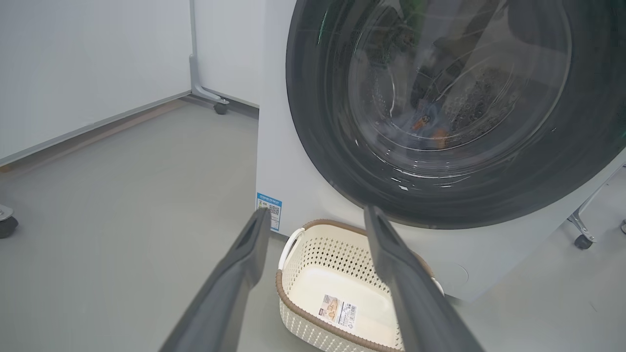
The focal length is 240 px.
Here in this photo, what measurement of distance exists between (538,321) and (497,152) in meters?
0.504

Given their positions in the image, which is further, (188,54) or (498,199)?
(188,54)

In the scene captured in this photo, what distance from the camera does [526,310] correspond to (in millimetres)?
562

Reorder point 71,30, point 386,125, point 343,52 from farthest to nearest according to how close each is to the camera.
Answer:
point 71,30
point 386,125
point 343,52

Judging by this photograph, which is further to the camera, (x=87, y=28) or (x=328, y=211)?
(x=87, y=28)

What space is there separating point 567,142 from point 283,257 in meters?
0.436

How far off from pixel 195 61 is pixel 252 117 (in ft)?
1.112

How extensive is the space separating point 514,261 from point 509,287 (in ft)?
0.882

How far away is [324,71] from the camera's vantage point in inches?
13.72

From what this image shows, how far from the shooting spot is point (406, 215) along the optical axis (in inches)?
15.94

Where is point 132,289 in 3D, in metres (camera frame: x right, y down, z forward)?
(-0.341, 0.223, 0.437)

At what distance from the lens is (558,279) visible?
0.668 meters

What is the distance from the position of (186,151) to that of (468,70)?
836 millimetres

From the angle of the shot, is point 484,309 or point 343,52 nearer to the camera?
point 343,52

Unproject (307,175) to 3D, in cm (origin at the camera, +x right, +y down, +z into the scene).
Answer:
(-0.9, 0.8, 46.6)

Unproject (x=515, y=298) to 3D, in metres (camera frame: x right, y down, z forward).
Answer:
(0.519, 0.326, 0.587)

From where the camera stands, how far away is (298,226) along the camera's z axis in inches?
21.44

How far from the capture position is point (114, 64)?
0.743 m

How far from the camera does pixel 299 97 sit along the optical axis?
366 millimetres

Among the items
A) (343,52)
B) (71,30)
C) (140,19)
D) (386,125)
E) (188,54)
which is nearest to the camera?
(343,52)

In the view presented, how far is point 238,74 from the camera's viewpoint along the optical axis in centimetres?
100.5

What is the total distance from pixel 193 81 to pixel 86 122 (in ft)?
1.526

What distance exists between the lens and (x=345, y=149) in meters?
0.400
